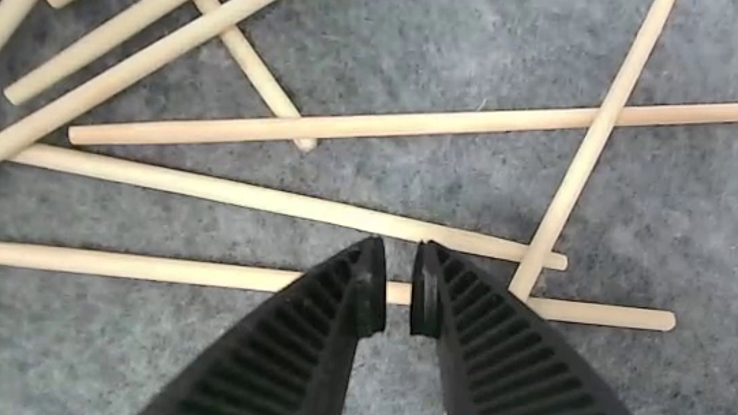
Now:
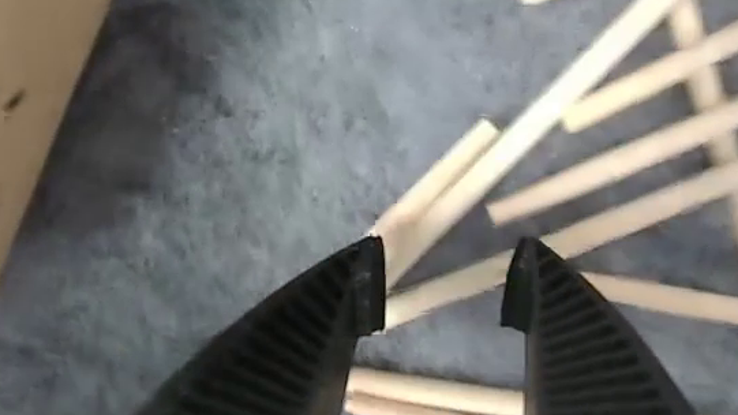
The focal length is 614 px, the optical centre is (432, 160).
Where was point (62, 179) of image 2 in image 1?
out of view
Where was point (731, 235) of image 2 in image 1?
[238, 72]
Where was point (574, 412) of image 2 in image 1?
on the gripper
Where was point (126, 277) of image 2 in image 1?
out of view
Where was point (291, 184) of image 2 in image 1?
out of view
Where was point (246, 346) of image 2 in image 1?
on the gripper
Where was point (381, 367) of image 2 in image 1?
out of view
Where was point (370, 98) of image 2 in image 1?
out of view
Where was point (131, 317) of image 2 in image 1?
out of view
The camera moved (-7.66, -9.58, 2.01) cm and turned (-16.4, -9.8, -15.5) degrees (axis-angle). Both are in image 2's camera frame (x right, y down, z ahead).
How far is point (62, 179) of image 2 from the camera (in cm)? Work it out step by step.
In image 1: out of view, so can't triangulate
Depth ≈ 13.6 cm
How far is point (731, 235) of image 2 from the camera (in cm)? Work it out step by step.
In image 1: (238, 72)
Lens distortion: small
Without the rotation = (238, 72) rotated by (16.4, 9.8, 15.5) degrees = (392, -151)
Shift in y = -151 − 235 = -386 px
Pixels from centre = -151 − 160 = -311 px
Depth = (focal length × move down − pixels from centre × move ahead) / shift = (614 × (-9.58) − (-311) × 2.01) / (-386) = (-5882.12 − (-625.11)) / (-386) = -5257.01 / (-386) = 13.6 cm
